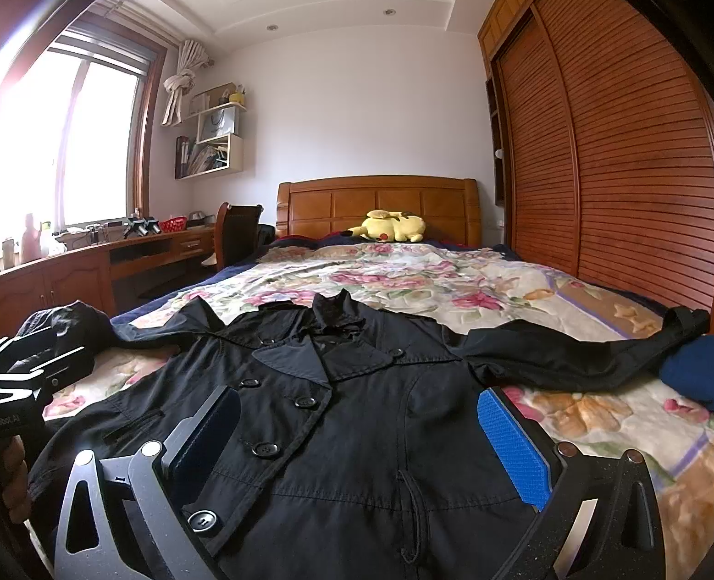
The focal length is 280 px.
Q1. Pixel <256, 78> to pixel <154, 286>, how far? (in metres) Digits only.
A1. 1.69

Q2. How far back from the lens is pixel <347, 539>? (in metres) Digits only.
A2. 0.11

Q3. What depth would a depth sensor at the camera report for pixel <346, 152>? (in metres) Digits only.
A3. 1.77

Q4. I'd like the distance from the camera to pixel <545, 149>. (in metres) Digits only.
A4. 0.94

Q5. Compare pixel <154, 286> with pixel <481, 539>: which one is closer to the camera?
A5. pixel <481, 539>

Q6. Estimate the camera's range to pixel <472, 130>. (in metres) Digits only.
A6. 1.63

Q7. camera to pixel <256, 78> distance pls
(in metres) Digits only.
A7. 1.68

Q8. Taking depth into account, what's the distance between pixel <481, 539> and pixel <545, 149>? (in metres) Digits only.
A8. 1.35

